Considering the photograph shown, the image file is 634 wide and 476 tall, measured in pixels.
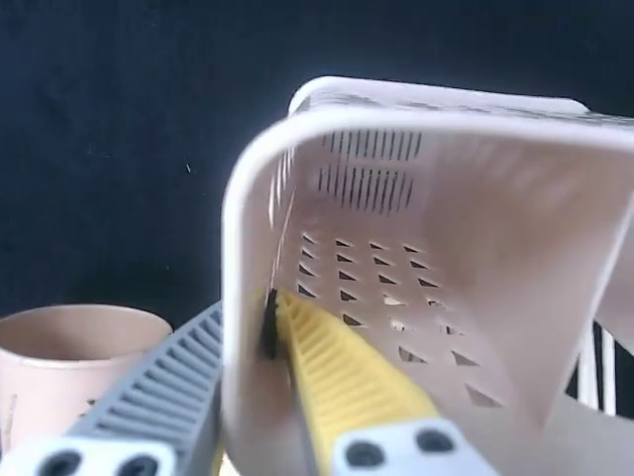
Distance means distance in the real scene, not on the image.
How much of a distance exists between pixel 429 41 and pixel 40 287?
0.823 ft

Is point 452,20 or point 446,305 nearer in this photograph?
point 446,305

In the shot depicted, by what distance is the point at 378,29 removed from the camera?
0.25 meters

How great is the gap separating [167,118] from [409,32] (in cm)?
14.0

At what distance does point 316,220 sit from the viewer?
23.8 cm

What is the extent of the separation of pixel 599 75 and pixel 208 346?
25.6cm

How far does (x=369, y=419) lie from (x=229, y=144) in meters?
0.19

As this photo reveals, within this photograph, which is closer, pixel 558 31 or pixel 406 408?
pixel 406 408

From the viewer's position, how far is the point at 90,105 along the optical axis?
0.817 feet

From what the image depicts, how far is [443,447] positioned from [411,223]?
0.17m

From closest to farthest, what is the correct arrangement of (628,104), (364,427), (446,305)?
(364,427) < (446,305) < (628,104)

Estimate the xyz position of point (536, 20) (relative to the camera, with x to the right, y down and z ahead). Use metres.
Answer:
(0.126, -0.115, 0.246)

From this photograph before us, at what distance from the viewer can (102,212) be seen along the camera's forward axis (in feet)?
0.81

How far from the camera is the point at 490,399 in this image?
0.14 m

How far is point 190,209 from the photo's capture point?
24.5 centimetres

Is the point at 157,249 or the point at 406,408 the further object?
the point at 157,249

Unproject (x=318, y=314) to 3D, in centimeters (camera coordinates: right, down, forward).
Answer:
(0.3, 2.1, 11.4)

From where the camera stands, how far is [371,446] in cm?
7.4

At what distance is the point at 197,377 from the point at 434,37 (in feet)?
0.74

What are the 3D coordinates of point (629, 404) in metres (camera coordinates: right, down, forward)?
(0.172, 0.091, 0.238)

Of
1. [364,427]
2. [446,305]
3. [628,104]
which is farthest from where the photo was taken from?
[628,104]

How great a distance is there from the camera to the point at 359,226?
24.0 centimetres

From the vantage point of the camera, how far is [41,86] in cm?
25.0
